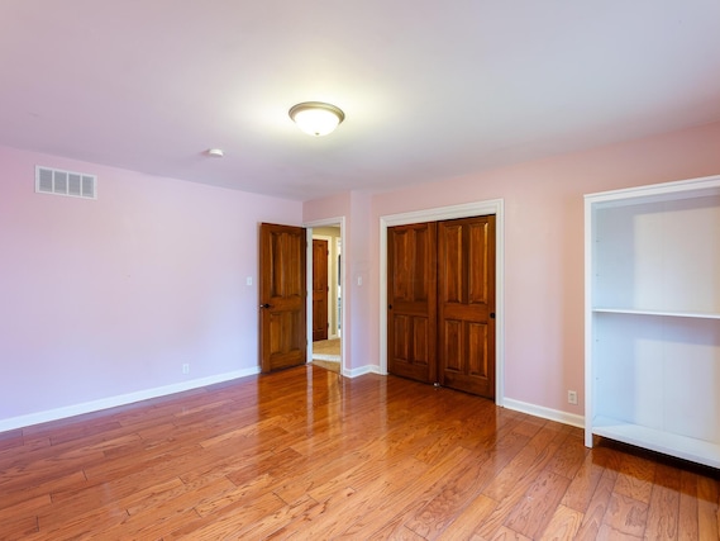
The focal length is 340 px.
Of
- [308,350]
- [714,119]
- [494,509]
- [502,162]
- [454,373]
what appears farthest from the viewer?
[308,350]

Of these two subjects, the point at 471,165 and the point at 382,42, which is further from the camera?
the point at 471,165

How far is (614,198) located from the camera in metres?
2.50

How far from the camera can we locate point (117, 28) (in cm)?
151

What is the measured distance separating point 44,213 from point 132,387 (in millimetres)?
1891

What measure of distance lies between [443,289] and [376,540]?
2.71 meters

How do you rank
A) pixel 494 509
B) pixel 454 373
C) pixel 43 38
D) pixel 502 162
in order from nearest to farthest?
pixel 43 38 → pixel 494 509 → pixel 502 162 → pixel 454 373

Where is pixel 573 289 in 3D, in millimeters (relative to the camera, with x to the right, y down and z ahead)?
(1896, 169, 3016)

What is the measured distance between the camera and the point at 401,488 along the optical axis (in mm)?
2183

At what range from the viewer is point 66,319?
328 cm

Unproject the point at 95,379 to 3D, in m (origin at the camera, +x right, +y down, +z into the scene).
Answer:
(-2.64, 1.09, 3.45)

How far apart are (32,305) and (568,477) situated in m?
4.55

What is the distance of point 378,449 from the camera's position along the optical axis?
2666 mm

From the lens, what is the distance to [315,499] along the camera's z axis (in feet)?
6.83

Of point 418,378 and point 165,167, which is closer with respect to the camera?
point 165,167

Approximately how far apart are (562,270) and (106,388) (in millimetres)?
4590

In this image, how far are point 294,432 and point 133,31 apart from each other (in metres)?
2.86

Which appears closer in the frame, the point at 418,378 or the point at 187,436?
the point at 187,436

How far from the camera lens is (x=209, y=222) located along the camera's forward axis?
4253 millimetres

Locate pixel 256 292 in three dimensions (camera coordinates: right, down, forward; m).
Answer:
(-1.41, 0.30, 4.69)

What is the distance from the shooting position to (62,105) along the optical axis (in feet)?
7.25

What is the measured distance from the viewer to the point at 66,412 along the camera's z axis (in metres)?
3.28

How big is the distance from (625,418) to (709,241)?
4.86 ft
